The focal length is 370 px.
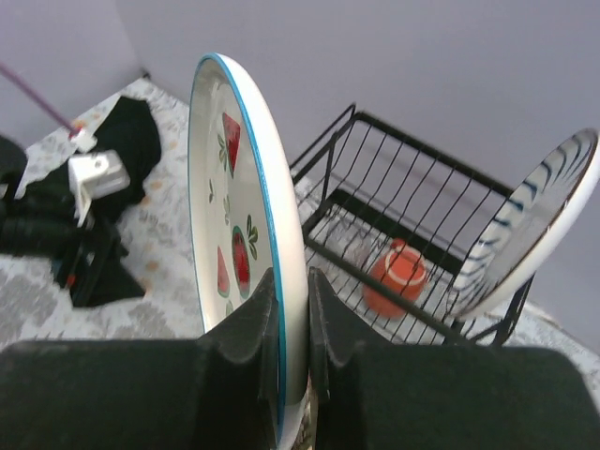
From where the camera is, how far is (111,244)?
0.379 m

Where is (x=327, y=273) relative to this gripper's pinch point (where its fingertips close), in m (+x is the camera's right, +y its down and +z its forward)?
(0.047, 0.055, 0.473)

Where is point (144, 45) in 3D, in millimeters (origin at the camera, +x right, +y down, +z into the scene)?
(-346, -409, 812)

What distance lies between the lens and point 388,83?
50.3 centimetres

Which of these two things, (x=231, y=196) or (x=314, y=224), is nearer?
(x=231, y=196)

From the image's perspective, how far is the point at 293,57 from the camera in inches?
22.62

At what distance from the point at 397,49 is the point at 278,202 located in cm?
43.3

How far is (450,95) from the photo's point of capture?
459 millimetres

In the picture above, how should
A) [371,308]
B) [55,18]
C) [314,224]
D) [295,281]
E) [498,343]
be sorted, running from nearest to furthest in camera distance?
[295,281]
[498,343]
[371,308]
[314,224]
[55,18]

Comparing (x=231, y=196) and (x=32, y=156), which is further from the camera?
(x=32, y=156)

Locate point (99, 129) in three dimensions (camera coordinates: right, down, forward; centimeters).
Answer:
(-42.4, -21.0, 77.2)

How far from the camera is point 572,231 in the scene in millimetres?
487

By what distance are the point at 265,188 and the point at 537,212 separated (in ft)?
1.058

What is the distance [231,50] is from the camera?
2.132 feet

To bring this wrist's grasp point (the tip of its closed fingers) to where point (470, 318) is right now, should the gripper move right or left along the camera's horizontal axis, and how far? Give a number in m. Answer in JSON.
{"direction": "right", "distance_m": 0.141}

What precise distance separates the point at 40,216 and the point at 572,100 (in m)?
0.566

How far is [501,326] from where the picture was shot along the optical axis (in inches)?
13.68

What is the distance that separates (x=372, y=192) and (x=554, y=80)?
33.2cm

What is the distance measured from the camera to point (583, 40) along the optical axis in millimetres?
344

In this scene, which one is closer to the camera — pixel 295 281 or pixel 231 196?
pixel 295 281

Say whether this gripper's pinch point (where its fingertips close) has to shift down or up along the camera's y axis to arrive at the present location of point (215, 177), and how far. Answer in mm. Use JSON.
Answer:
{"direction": "up", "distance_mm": 52}

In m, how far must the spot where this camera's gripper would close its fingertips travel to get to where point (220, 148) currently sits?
0.104

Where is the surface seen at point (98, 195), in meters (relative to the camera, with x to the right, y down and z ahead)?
(-0.212, -0.035, 0.385)

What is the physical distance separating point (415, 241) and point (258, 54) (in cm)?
40.9

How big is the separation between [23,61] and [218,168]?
72.3 centimetres

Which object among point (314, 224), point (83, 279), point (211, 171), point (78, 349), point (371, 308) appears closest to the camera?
point (78, 349)

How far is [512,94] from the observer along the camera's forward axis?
0.414 m
